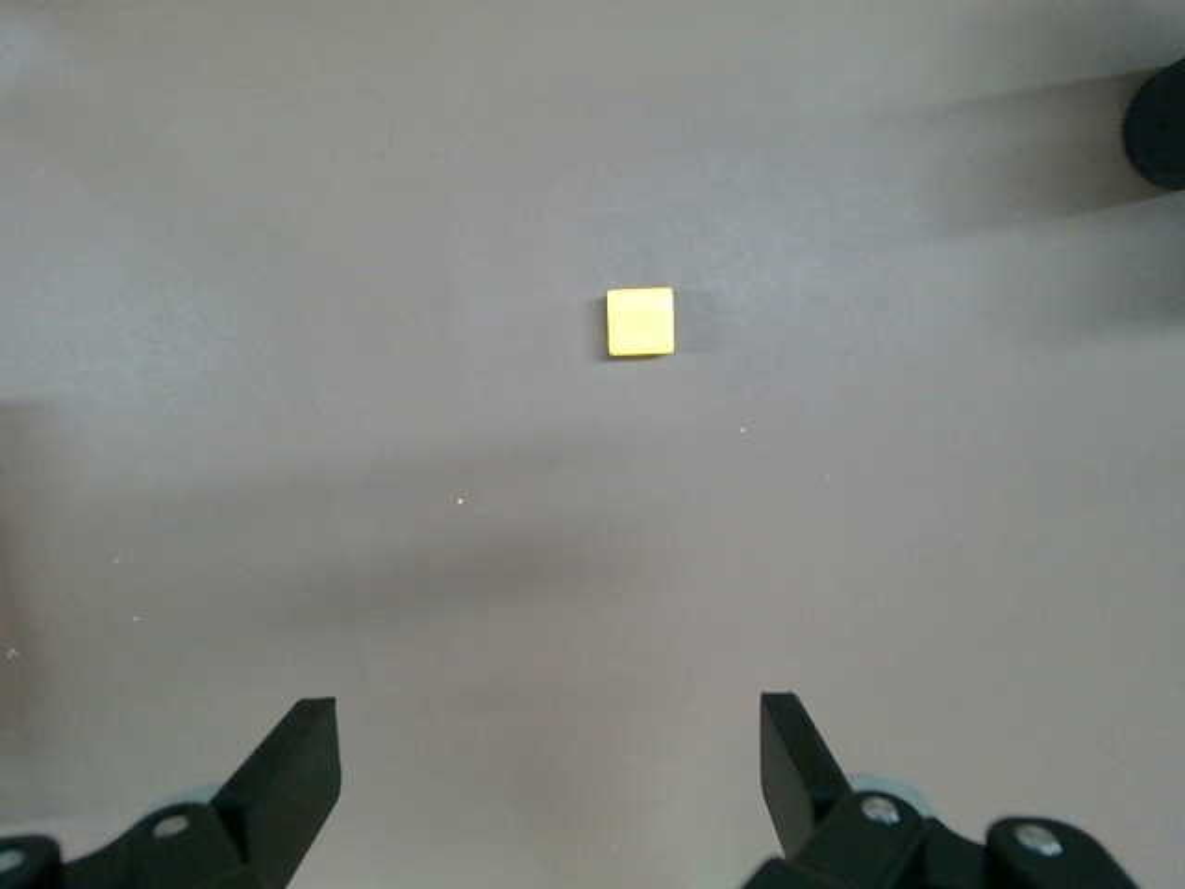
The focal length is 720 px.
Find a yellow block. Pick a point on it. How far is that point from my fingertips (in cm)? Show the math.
Where the fingertips would meet: at (549, 708), depth ≈ 16.4 cm
Yellow block: at (639, 310), depth ≈ 54.5 cm
Ahead = object depth - fingertip depth = 54.5 - 16.4 = 38.1 cm
Right of the fingertips ≈ 4.3 cm
Down from the fingertips ≈ -16.4 cm
Straight-line distance = √(ahead² + right² + down²) = √(38.1² + 4.3² + (-16.4)²) = 41.7 cm
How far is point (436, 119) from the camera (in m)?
0.570
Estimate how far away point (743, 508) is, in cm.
60.9
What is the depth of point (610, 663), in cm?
63.1
